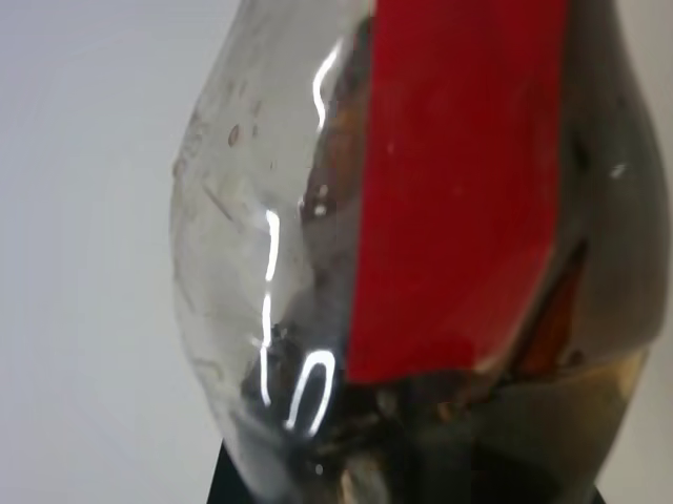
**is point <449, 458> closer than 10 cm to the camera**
Yep.

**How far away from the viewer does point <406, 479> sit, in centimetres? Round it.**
It's roughly 6 cm from the lens.

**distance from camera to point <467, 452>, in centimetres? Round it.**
That's 6 cm.

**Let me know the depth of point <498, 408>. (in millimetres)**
That's 83 mm.

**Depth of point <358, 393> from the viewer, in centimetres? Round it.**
9 cm.

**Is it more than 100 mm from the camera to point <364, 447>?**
Nope.

